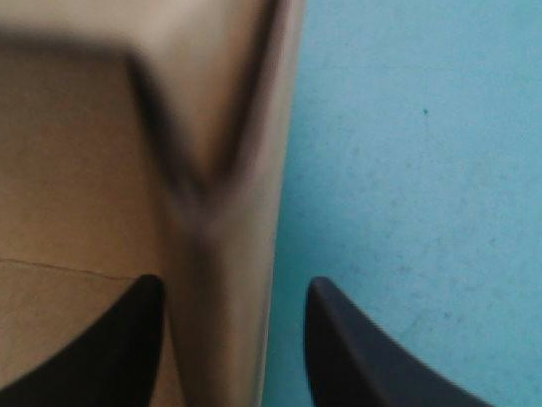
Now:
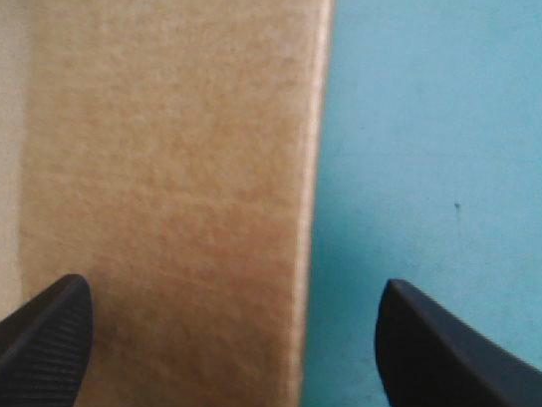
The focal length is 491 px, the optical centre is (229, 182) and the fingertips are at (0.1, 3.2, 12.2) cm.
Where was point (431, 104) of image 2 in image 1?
[406, 23]
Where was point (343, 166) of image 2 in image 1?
[329, 76]
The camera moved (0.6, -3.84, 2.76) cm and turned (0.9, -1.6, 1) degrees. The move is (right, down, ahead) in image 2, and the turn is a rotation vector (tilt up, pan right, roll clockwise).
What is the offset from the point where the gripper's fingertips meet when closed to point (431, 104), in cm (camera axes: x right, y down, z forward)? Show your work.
Match in image 1: (406, 23)
Lens distortion: small
Corrected for the turn = (406, 23) rotated by (-0.9, 1.6, -1) degrees = (418, 27)
Disparity in y = 27 - 104 = -77 px
Pixels from centre = 27 - 182 = -155 px
Depth = (focal length * move down - pixels from centre * move ahead) / disparity = (491 * (-3.84) - (-155) * 2.76) / (-77) = (-1885.44 - (-427.8)) / (-77) = -1457.64 / (-77) = 18.9 cm
Right of the camera = (x - centre x) * depth / focal length = (431 - 229) * 18.9 / 491 = 7.8 cm
Down from the camera = (y - centre y) * depth / focal length = (104 - 182) * 18.9 / 491 = -3.0 cm
Offset = (right, down, depth) - fingertips = (7.8, -3.0, 18.9) - (0.1, 3.2, 12.2) = (7.7, -6.2, 6.7) cm
Between the fingers? no
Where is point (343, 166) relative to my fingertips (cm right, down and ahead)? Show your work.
Match in image 1: (329, 76)
Lens distortion: small
Corrected for the turn = (329, 76) rotated by (-0.9, 1.6, -1) degrees = (341, 82)
Disparity in y = 82 - 166 = -84 px
Pixels from centre = 82 - 182 = -100 px
Depth = (focal length * move down - pixels from centre * move ahead) / disparity = (491 * (-3.84) - (-100) * 2.76) / (-84) = (-1885.44 - (-276)) / (-84) = -1609.44 / (-84) = 19.2 cm
Right of the camera = (x - centre x) * depth / focal length = (343 - 229) * 19.2 / 491 = 4.5 cm
Down from the camera = (y - centre y) * depth / focal length = (166 - 182) * 19.2 / 491 = -0.6 cm
Offset = (right, down, depth) - fingertips = (4.5, -0.6, 19.2) - (0.1, 3.2, 12.2) = (4.4, -3.8, 7.0) cm
Between the fingers? no
